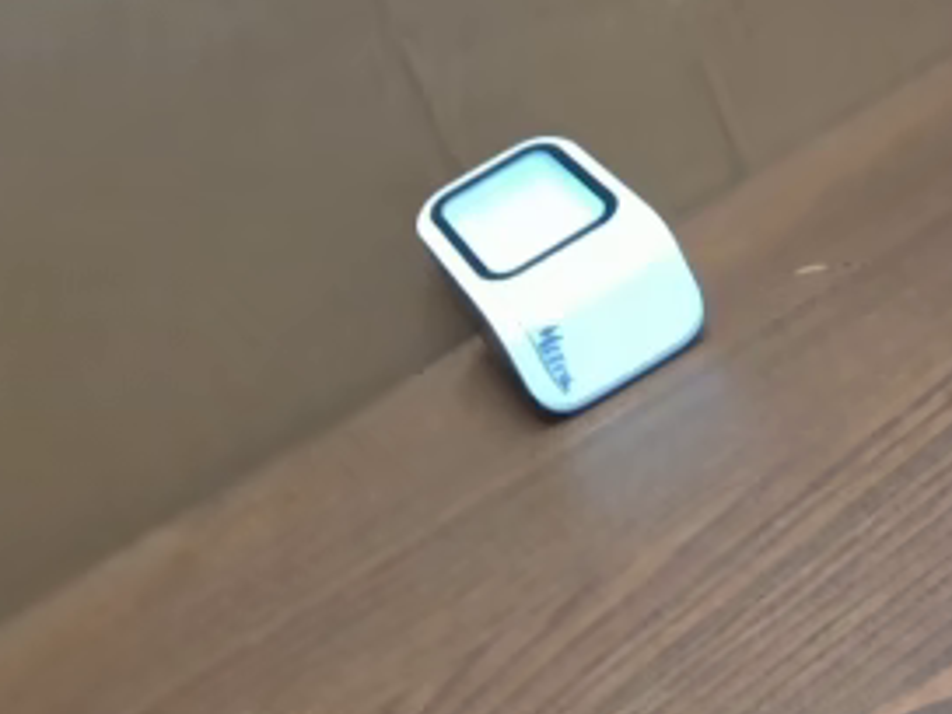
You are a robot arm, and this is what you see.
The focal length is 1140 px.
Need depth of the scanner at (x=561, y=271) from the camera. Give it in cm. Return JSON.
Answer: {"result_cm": 49.9}
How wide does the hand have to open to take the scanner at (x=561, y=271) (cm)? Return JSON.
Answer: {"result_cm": 9.0}
